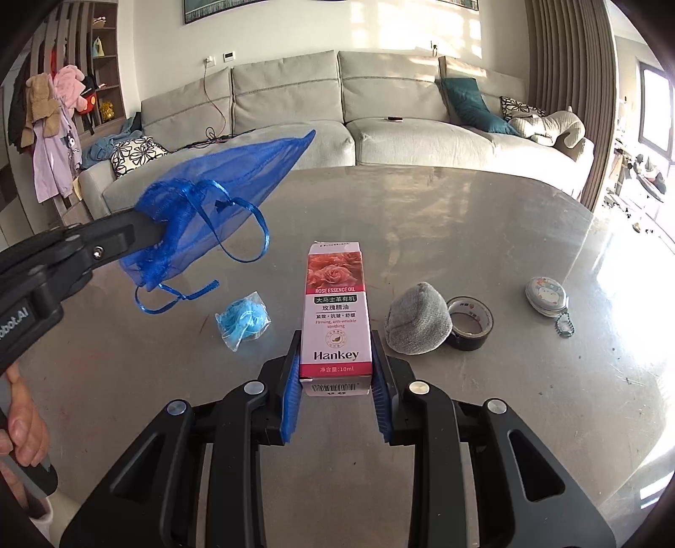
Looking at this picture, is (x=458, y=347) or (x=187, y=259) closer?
(x=187, y=259)

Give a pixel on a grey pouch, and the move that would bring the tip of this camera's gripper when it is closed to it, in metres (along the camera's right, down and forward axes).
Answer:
[418, 326], offset (0.061, 0.000, 0.061)

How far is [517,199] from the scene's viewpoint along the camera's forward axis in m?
0.442

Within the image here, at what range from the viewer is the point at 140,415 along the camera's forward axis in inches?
6.29

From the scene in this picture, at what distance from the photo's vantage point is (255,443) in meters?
0.059

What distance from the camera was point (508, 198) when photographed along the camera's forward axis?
1.453ft

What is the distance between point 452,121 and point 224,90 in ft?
5.166

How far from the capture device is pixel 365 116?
55.92 inches

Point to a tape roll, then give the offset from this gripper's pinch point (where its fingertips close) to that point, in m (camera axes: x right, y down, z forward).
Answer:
(471, 322), offset (0.122, 0.004, 0.084)

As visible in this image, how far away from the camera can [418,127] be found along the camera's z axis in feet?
3.566

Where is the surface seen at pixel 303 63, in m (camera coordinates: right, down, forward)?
(-0.225, -1.433, 1.279)

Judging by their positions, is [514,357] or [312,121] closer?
[514,357]

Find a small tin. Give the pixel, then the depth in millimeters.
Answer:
(545, 294), 223 millimeters

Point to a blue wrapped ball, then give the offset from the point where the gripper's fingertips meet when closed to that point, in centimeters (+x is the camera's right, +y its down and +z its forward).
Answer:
(244,321), offset (-8.1, 0.1, 8.2)

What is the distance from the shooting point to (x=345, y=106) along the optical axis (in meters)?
1.406

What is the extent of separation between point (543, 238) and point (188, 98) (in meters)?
2.094

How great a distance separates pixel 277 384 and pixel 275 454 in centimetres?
11.5

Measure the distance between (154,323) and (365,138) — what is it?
3.666 ft

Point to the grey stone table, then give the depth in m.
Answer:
(464, 210), 0.397 m

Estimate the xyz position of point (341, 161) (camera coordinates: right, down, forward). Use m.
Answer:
(0.021, -0.524, 1.079)

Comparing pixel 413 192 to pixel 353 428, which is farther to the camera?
pixel 413 192

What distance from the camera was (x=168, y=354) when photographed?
0.213 metres
